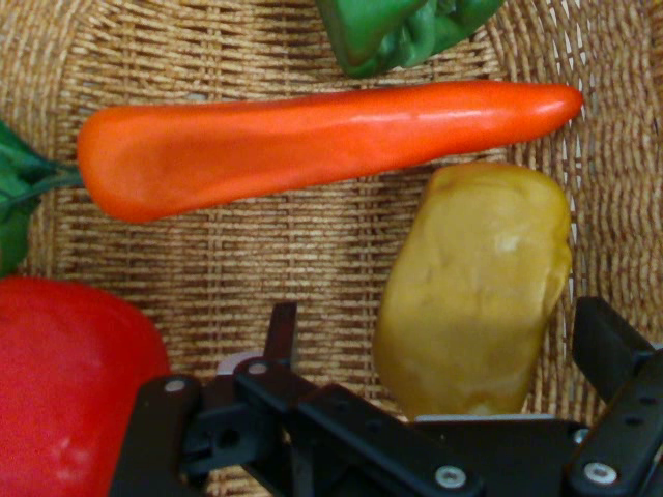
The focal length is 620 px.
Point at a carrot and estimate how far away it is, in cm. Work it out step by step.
Pixel: (311, 139)
Endpoints: (80, 168), (547, 133)
Apparent size = sqrt((547 - 80)^2 + (168 - 133)^2) = 468 px
Actual size ≈ 16.3 cm
Depth = focal length * actual size / apparent size = 620 * 16.3 / 468 = 21.6 cm
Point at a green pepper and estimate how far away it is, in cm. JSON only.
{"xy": [399, 32], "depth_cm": 21.0}
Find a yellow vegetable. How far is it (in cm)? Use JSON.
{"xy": [477, 286], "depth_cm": 19.2}
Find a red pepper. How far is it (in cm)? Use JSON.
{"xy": [61, 382], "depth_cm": 17.9}
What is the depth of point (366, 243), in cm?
24.4
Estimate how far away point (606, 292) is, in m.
0.22
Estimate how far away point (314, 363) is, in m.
0.24
